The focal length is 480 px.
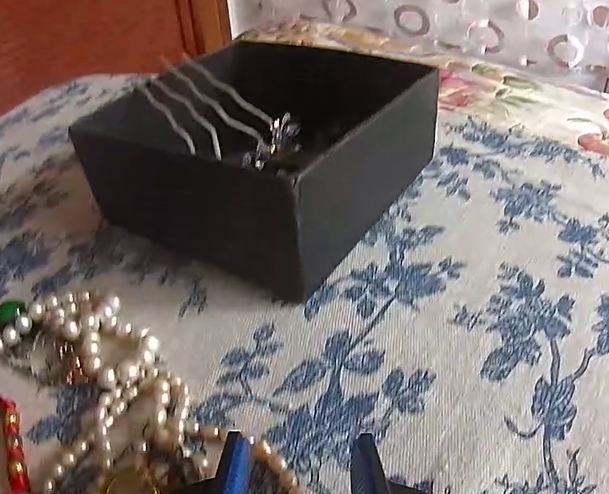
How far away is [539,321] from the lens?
0.553 ft

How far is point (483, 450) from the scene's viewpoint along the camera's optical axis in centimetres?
13.1

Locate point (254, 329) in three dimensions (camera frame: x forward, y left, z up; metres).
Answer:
(0.175, 0.018, -0.030)

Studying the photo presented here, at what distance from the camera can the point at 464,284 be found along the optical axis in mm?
186

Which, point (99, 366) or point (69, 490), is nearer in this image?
point (69, 490)

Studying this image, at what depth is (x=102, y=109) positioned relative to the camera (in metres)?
0.21

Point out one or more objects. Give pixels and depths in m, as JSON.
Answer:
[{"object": "box", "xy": [272, 209], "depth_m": 0.156}, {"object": "bed", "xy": [578, 303], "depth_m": 0.175}]

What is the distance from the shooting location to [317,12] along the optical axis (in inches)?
81.49

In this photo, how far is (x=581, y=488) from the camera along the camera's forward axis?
11.6 centimetres

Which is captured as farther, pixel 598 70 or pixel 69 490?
pixel 598 70

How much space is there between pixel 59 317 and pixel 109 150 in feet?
0.24

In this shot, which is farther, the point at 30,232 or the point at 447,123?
the point at 447,123

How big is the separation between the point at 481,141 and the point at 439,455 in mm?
206

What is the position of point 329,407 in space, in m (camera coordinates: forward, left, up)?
(0.148, -0.008, -0.051)

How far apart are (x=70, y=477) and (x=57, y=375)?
4.6 centimetres

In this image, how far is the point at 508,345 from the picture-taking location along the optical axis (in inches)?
6.35

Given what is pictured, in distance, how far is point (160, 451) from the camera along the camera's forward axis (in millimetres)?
134

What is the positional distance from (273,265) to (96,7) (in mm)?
1126
